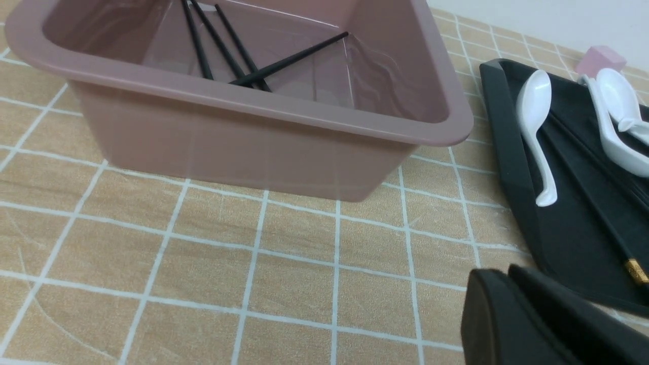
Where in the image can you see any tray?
(507, 152)
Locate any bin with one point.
(253, 107)
